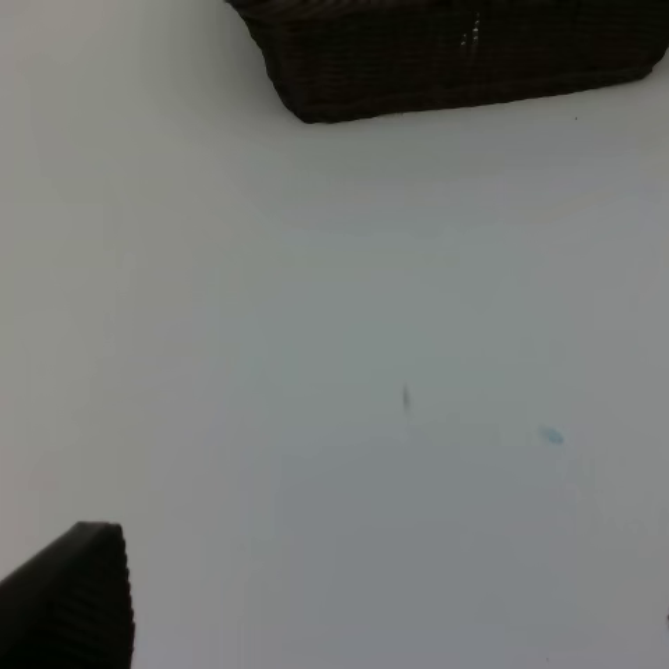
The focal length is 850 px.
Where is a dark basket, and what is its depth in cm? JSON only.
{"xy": [470, 63], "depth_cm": 50.4}
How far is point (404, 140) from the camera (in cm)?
52.3
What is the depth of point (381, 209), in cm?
49.0
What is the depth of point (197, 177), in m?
0.504
